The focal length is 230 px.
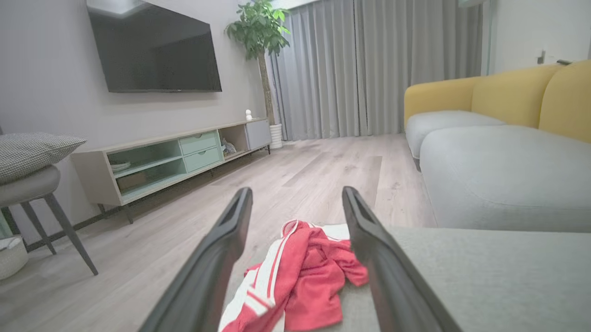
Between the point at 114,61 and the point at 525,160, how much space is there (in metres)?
2.337

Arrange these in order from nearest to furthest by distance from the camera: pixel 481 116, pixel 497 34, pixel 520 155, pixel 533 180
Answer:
pixel 533 180 < pixel 520 155 < pixel 481 116 < pixel 497 34

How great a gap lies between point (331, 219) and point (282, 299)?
1.003 meters

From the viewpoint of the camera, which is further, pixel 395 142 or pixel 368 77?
pixel 368 77

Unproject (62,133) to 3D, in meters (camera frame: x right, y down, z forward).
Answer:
(-1.491, -0.279, 1.374)

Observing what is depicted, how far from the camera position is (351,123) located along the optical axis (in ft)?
11.904

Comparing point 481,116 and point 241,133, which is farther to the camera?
point 241,133

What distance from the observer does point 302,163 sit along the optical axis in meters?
2.429

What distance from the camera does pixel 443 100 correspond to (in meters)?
2.425

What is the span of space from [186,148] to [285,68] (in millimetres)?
2553

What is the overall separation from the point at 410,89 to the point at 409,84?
0.604 m

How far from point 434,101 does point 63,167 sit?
3.353m

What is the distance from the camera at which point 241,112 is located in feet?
9.999

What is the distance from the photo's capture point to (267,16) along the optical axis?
9.169 feet

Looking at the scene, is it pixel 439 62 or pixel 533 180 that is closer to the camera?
pixel 533 180

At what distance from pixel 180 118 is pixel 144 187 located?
856 millimetres

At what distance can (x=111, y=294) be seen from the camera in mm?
890

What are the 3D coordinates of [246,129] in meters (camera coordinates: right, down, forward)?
(-0.565, -0.540, 2.607)

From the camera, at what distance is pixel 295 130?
13.126ft

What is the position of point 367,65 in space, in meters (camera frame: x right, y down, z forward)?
(1.059, -1.642, 3.299)

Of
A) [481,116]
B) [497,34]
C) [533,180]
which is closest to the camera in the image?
[533,180]

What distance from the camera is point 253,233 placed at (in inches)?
47.14

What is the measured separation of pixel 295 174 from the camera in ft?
6.779
